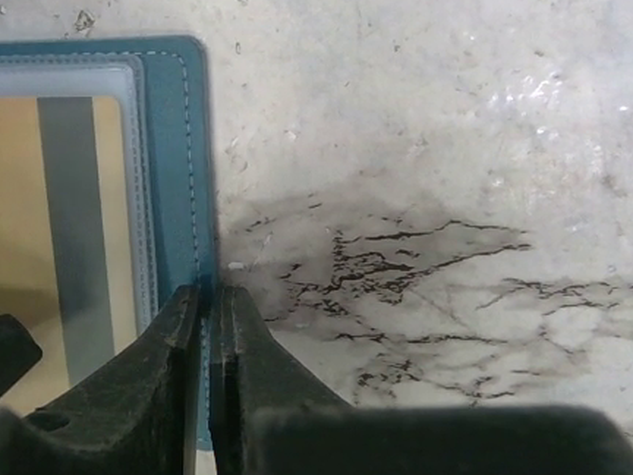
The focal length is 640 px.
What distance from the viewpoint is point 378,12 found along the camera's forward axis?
12.2 cm

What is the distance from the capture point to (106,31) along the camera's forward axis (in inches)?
5.25

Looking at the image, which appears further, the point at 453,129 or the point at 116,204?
the point at 116,204

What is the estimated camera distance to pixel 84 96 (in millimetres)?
141

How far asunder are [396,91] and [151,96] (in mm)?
53

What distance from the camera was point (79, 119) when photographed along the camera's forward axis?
0.469 feet

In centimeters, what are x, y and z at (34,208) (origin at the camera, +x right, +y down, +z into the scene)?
(-7.0, -0.7, 15.1)

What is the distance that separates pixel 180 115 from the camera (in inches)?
5.39

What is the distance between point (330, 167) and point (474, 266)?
0.036 metres

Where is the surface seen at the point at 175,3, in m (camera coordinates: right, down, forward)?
(-0.030, -0.049, 0.128)

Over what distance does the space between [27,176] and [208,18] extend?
0.061 metres

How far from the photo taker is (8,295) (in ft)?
0.517

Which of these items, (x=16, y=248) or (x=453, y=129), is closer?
(x=453, y=129)

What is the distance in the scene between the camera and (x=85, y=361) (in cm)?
16.5

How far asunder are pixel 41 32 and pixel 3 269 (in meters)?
0.061

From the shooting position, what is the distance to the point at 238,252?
0.147 metres

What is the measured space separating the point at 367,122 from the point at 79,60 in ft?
0.215

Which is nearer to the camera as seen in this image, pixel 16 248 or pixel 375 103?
pixel 375 103

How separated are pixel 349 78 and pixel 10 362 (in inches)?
3.67

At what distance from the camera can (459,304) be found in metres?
0.141

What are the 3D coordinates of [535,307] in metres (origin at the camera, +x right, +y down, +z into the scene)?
(0.045, 0.014, 0.138)
